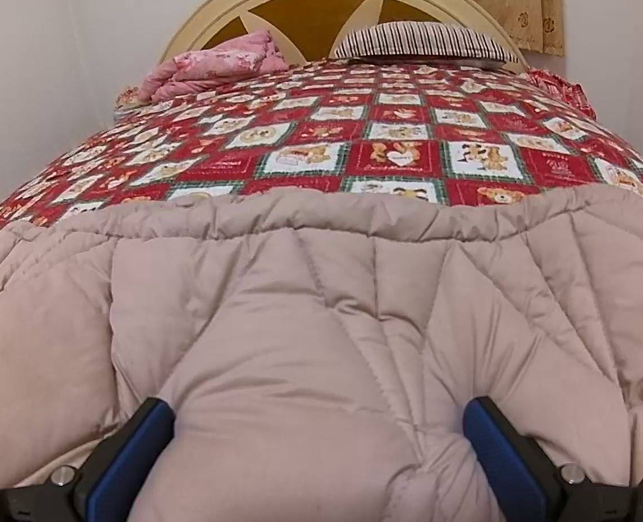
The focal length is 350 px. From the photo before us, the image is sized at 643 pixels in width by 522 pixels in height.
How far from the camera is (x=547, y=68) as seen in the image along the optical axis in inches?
46.64

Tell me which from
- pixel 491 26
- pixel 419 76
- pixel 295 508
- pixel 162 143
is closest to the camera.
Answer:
pixel 295 508

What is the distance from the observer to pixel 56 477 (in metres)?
0.06

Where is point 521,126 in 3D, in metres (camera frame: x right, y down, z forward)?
(0.296, -0.209, 0.434)

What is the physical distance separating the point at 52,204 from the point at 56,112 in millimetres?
1744

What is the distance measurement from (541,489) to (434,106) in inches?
22.28

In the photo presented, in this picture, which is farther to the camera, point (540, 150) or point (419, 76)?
point (419, 76)

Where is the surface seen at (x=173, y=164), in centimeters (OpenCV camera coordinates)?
(-19.2, -13.1, 41.9)

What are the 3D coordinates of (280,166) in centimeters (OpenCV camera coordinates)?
(-4.1, -9.5, 34.3)

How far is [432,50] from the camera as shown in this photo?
1.00m

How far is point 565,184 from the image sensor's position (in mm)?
277

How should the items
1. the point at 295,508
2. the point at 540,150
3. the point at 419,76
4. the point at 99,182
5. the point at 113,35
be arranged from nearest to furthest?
the point at 295,508, the point at 540,150, the point at 99,182, the point at 419,76, the point at 113,35

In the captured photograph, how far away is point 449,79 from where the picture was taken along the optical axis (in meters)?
0.77

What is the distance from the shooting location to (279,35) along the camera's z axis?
135.7cm

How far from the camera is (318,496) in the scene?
0.07 metres

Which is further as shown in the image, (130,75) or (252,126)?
(130,75)

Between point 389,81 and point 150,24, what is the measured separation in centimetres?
151.3

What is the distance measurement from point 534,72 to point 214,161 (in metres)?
1.46

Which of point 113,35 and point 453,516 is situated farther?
point 113,35

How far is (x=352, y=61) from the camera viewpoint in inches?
45.69

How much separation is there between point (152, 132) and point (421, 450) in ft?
2.54

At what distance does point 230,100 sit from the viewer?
0.77m

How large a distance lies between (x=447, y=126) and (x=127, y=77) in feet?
6.46
